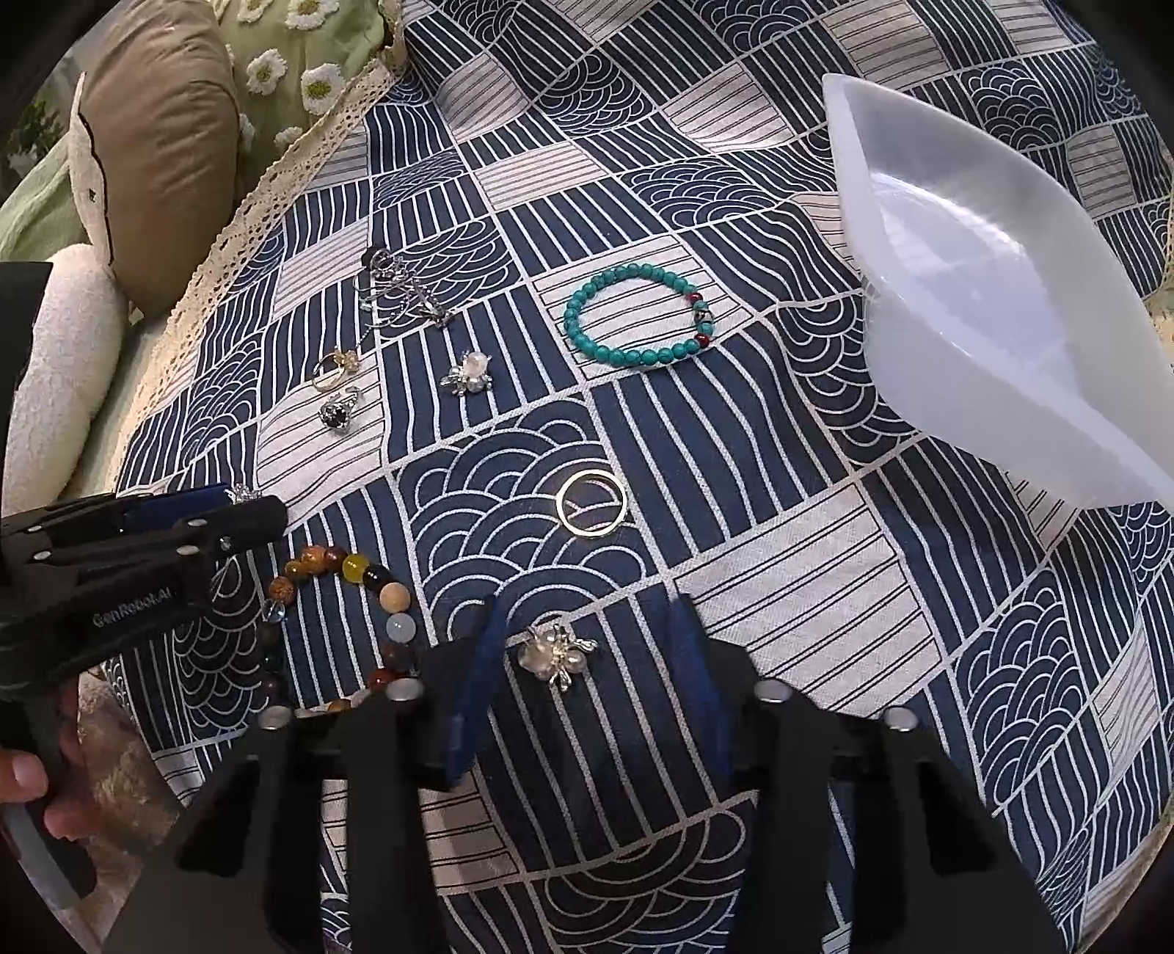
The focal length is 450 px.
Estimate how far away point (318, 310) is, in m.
0.20
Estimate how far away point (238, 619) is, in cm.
14.2
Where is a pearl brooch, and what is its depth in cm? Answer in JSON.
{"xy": [555, 654], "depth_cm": 12.5}
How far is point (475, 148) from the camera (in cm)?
26.9
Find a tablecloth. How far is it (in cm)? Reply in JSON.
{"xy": [771, 588], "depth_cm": 12.5}
